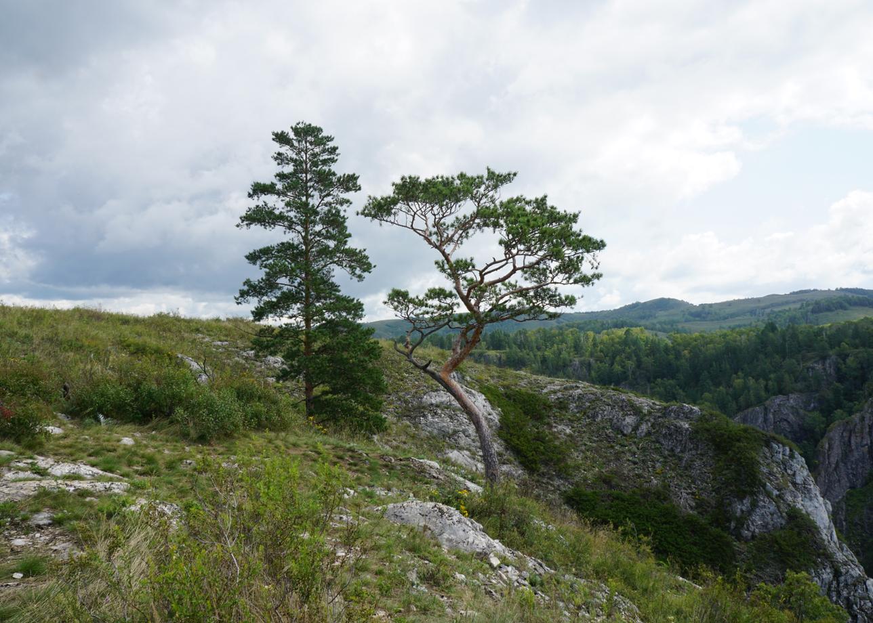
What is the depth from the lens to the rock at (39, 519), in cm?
536.3
